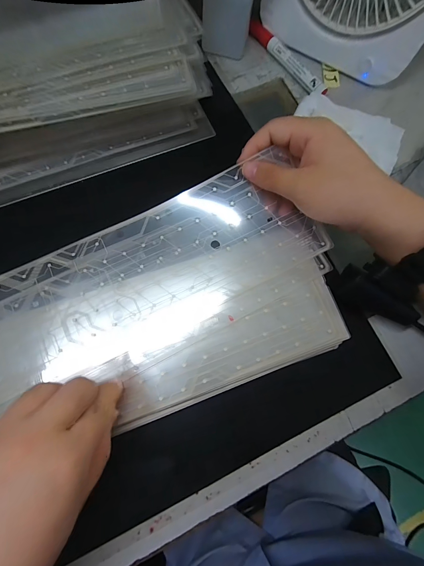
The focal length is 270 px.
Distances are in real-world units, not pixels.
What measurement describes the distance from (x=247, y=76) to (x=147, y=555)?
50.0cm

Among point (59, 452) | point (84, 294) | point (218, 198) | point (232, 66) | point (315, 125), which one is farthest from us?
point (232, 66)

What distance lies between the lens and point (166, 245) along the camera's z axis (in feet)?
0.83

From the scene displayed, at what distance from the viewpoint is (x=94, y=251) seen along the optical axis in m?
0.25

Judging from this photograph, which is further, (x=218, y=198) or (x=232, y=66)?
(x=232, y=66)

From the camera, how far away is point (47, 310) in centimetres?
23.3

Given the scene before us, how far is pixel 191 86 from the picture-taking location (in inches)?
9.68

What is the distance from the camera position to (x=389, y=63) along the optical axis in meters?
0.31

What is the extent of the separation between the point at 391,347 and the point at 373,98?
30.7 cm

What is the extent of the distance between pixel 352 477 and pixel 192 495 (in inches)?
12.12

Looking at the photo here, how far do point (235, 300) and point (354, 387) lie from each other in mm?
137

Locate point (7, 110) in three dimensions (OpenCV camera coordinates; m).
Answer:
(-0.167, -0.140, 0.221)

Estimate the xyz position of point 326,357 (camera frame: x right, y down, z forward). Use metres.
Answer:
(0.107, 0.069, 0.255)

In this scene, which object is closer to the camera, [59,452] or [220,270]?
[59,452]

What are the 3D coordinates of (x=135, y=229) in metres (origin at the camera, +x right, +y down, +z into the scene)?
(-0.072, -0.051, 0.257)

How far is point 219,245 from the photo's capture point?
0.26 m

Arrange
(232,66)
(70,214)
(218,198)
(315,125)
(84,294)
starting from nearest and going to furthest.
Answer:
1. (315,125)
2. (84,294)
3. (218,198)
4. (232,66)
5. (70,214)

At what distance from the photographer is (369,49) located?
1.032 feet

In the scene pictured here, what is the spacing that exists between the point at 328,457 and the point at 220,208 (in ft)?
1.30

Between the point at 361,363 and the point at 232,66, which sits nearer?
the point at 361,363

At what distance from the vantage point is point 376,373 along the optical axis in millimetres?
257

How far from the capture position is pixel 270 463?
9.12 inches

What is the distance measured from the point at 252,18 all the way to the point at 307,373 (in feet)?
1.41
